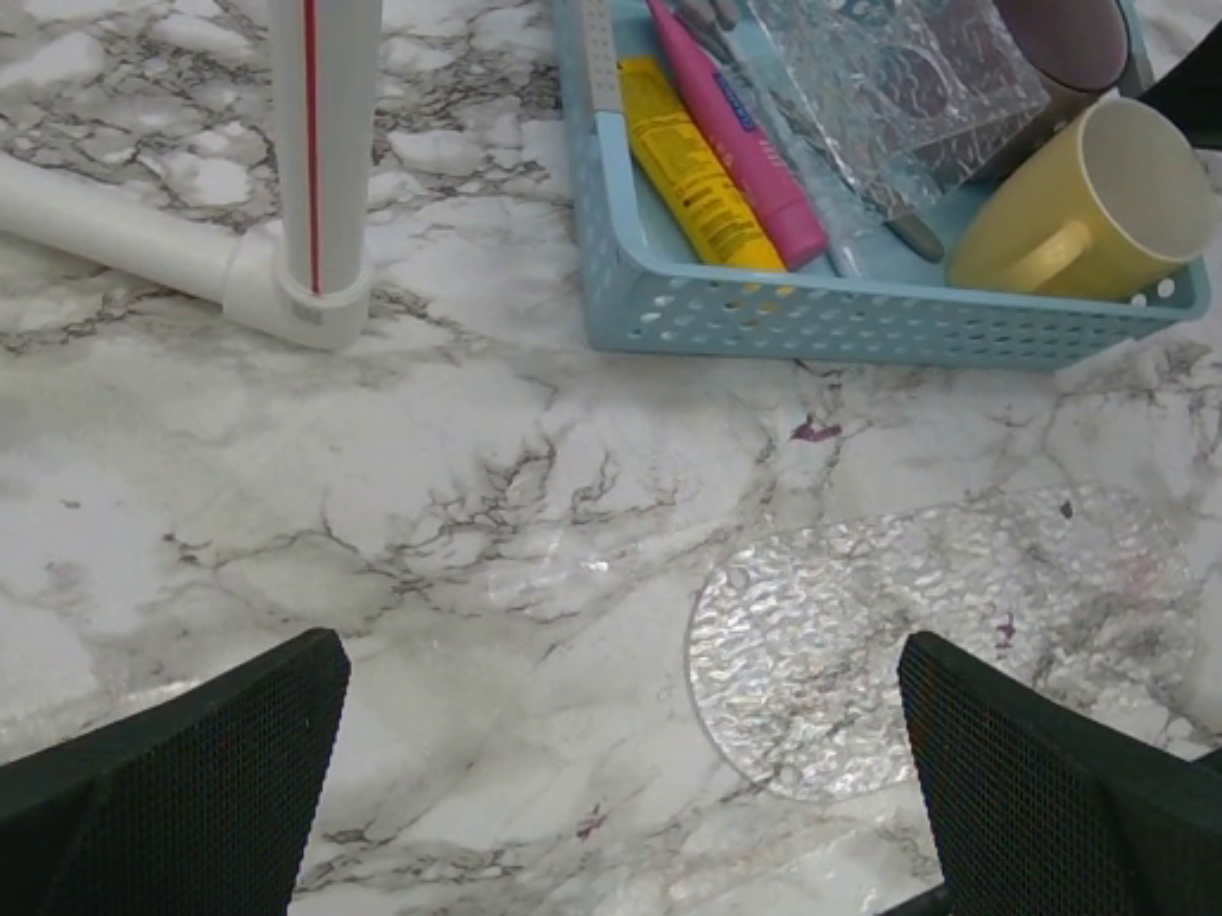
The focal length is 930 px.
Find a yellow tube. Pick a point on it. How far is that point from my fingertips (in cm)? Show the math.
Where the fingertips would meet: pixel (620, 654), depth ≈ 14.9 cm
Yellow tube: pixel (672, 155), depth ≈ 41.8 cm
Ahead = object depth − fingertip depth = 41.8 − 14.9 = 26.9 cm
Right of the fingertips ≈ 1.1 cm
Down from the fingertips ≈ -19.0 cm
Total distance = √(ahead² + right² + down²) = √(26.9² + 1.1² + (-19.0)²) = 33.0 cm
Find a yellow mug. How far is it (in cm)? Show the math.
Location: (1085, 221)
Opposite edges: (1018, 291), (1188, 142)
Size in pixels = √((1188 − 1018)² + (291 − 142)²) = 226 px
Real size ≈ 10.2 cm
Depth = focal length × real size / size in pixels = 930 × 10.2 / 226 = 42.0 cm
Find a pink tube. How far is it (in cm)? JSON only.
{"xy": [779, 202], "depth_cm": 42.4}
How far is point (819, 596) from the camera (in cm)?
41.4
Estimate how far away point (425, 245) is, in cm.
39.0
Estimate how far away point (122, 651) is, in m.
0.314
